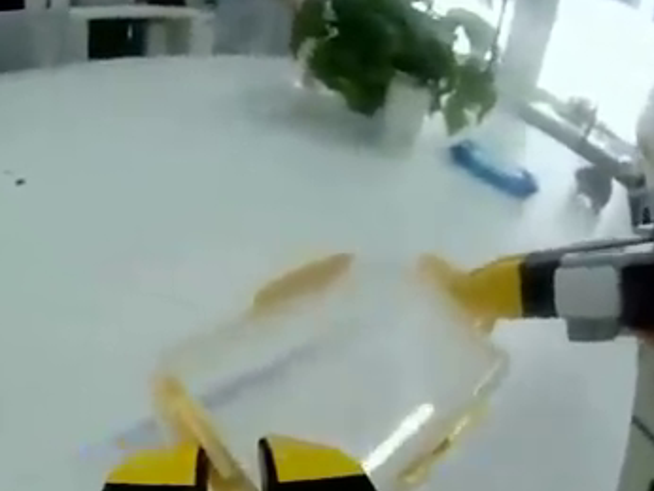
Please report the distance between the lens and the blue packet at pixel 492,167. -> Approx. 693 millimeters
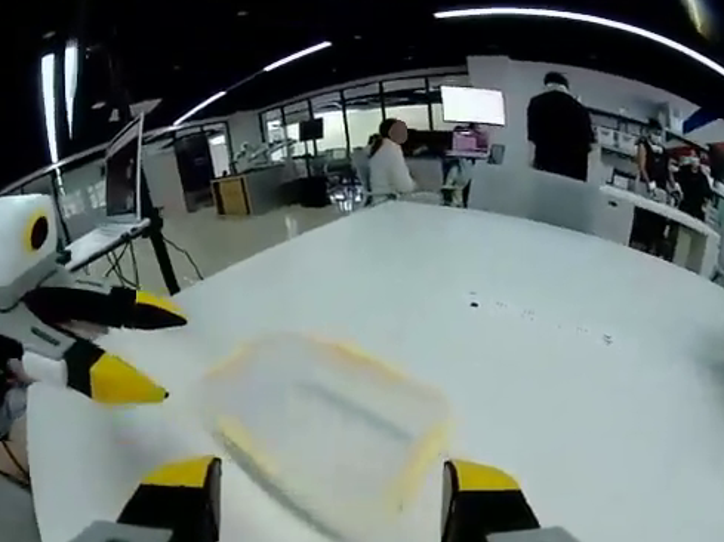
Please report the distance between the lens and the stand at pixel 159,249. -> Approx. 708 millimeters
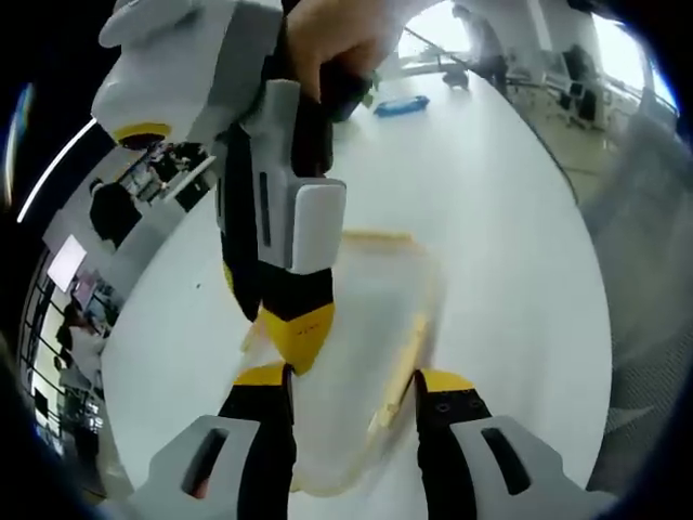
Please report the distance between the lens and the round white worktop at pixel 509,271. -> Approx. 180 millimeters
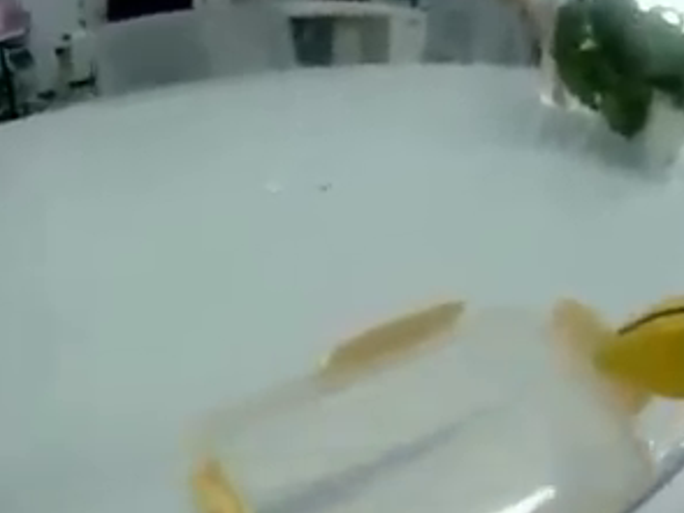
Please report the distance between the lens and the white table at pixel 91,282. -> Approx. 370 millimeters
